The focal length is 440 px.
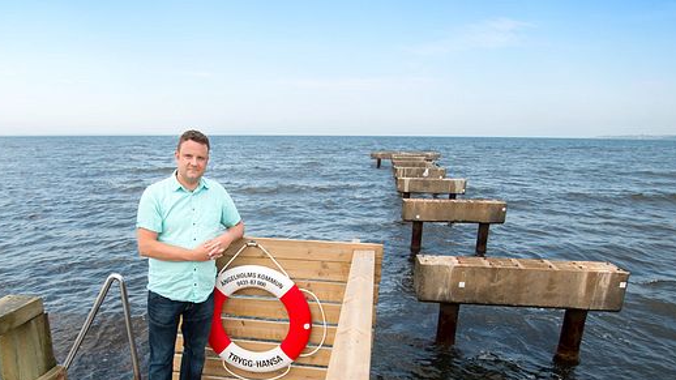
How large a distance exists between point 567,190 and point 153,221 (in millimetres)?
29639

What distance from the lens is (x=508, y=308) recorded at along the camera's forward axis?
865 cm

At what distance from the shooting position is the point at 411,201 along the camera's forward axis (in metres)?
11.1

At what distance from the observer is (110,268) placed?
10.1 metres

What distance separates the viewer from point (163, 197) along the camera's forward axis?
2.91 meters

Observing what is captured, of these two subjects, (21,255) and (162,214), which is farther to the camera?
(21,255)

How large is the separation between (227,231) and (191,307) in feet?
2.06

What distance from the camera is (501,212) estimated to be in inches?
450

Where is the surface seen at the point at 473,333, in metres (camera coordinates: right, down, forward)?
(2.23, 2.43, 7.60)

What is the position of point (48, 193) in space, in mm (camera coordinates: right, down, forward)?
(-15998, 197, 22630)

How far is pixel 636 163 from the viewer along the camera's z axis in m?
55.5

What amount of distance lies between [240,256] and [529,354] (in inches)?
212

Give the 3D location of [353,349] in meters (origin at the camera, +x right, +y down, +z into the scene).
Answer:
(0.06, 0.75, 2.03)

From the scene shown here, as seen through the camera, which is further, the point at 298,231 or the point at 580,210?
the point at 580,210

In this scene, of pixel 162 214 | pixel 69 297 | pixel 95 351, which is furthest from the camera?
pixel 69 297

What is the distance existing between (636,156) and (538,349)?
270ft

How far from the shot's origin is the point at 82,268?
1009 cm

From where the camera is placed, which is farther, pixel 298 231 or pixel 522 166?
pixel 522 166

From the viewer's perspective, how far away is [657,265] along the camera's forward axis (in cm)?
1195

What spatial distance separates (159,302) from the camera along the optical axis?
2.99 meters

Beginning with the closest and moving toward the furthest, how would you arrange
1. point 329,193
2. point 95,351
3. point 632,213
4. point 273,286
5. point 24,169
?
point 273,286 → point 95,351 → point 632,213 → point 329,193 → point 24,169

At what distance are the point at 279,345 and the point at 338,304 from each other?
62 centimetres

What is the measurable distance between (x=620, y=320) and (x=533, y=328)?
176 cm
